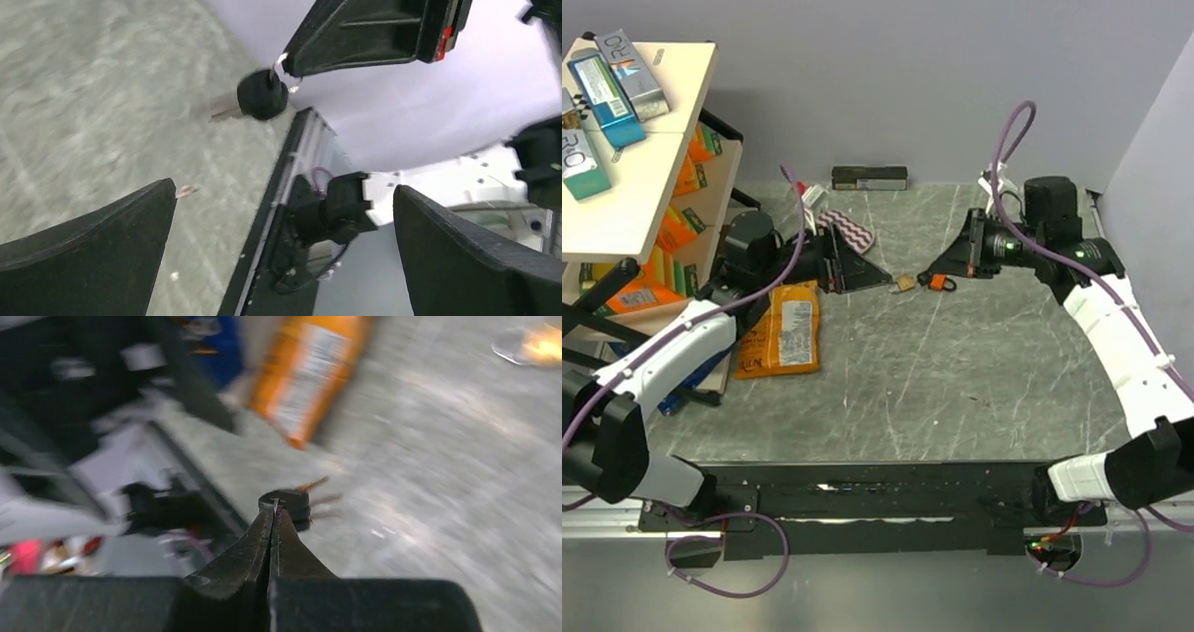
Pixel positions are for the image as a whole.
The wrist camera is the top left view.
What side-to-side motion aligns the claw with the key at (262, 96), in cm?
left by 1.3 cm

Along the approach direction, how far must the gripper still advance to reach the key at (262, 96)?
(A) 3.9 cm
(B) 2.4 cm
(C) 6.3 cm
(C)

